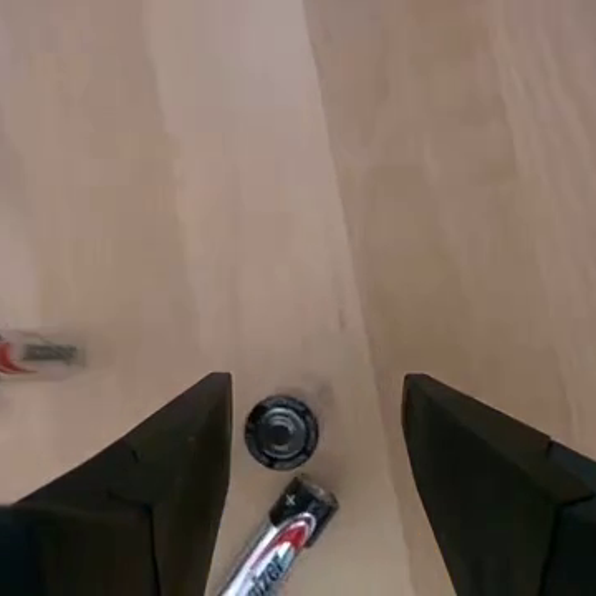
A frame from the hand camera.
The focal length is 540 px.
The end effector points straight at the battery at (302, 512) after shifting 0cm left and 4cm down.
